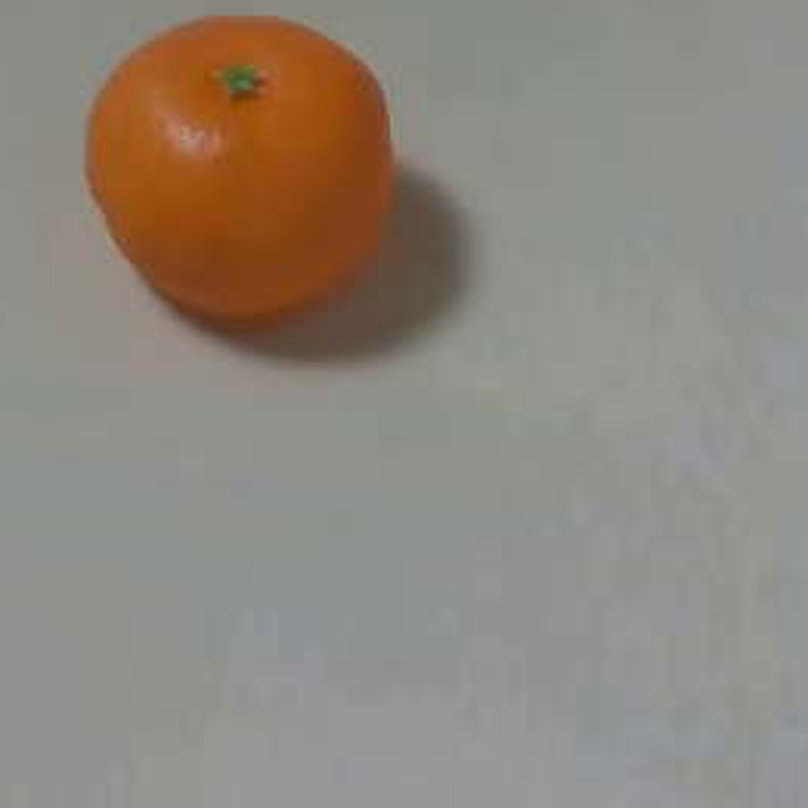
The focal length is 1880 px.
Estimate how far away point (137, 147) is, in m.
0.448
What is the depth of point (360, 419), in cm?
45.0
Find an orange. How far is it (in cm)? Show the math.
Position in the image: (243, 165)
Endpoints: (238, 17), (238, 326)
Size in the image = 326 - 17 = 309 px
Physical size ≈ 7.6 cm
Distance = focal length × physical size / size in the image = 1880 × 7.6 / 309 = 46.2 cm
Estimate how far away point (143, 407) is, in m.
0.452
